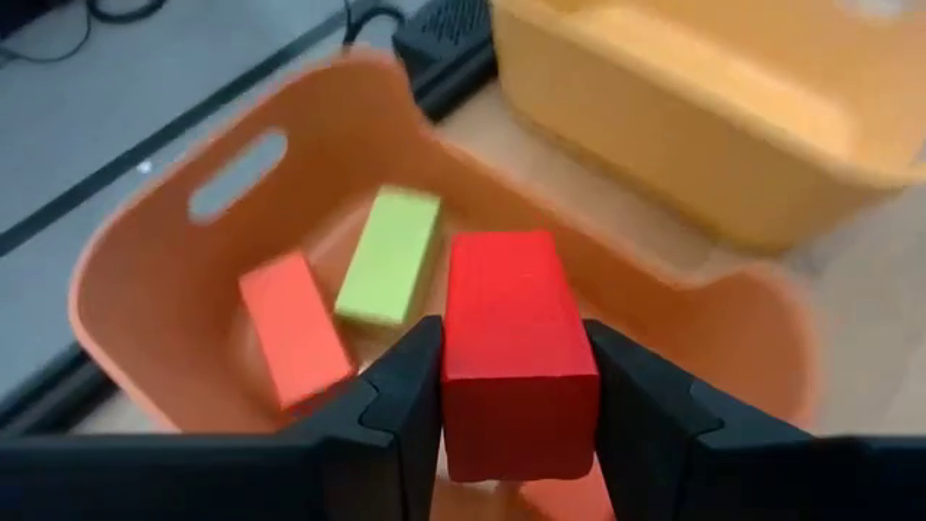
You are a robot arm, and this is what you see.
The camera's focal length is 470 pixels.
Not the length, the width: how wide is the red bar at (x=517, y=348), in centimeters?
Around 2.8 cm across.
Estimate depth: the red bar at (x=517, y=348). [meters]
0.090 m or so.
